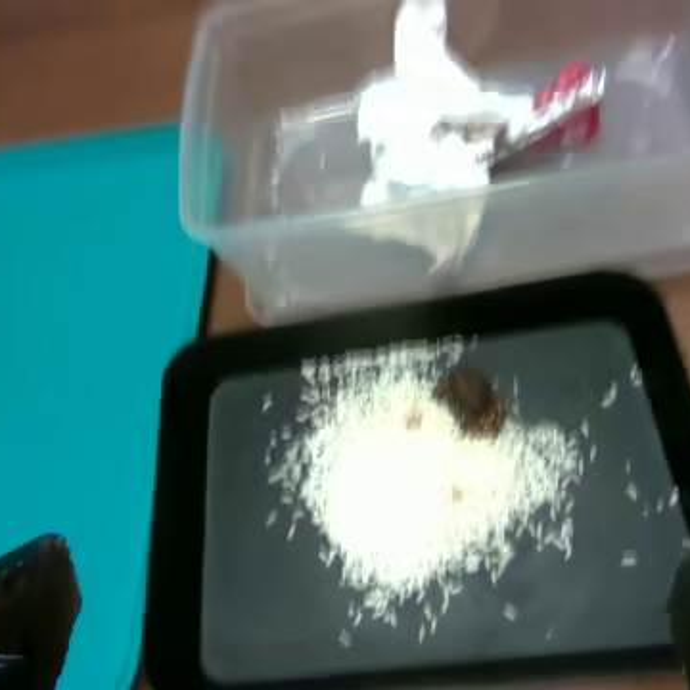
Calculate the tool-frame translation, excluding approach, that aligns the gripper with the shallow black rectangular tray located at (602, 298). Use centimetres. It's 12.7 cm right and 4.9 cm down in the gripper's frame.
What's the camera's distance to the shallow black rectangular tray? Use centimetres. Its depth is about 34.3 cm.
